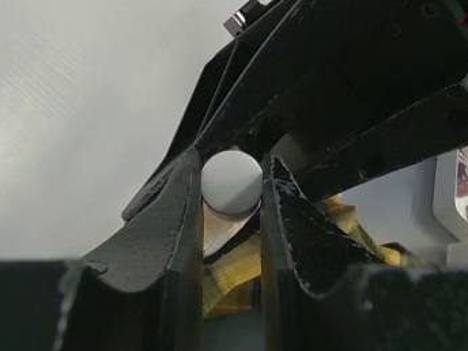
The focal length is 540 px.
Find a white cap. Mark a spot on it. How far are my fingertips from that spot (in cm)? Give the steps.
Where the fingertips would meet: pixel (233, 166), depth ≈ 14.9 cm
White cap: pixel (230, 174), depth ≈ 13.0 cm
Ahead = object depth − fingertip depth = 13.0 − 14.9 = -1.9 cm
Right of the fingertips ≈ -0.1 cm
Down from the fingertips ≈ 0.0 cm
Straight-line distance = √(ahead² + right² + down²) = √((-1.9)² + (-0.1)² + 0.0²) = 1.9 cm
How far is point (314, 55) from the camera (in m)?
0.170
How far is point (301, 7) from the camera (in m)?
0.166
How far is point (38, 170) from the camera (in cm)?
41.5
